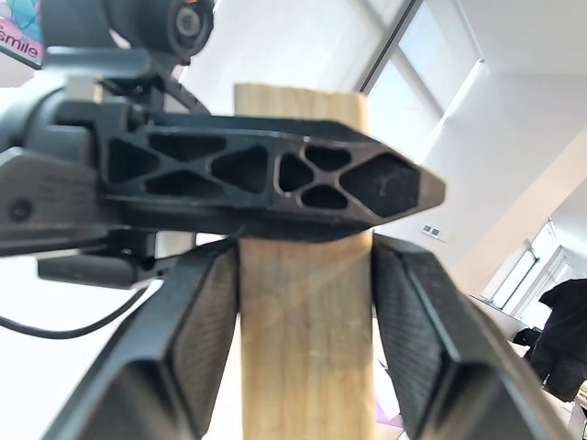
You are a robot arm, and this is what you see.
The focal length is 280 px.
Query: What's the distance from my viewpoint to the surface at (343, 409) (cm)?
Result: about 9 cm
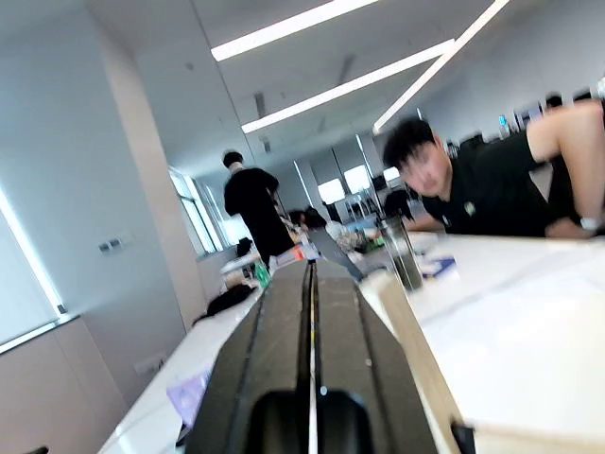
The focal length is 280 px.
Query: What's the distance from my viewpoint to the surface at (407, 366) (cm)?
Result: about 6 cm
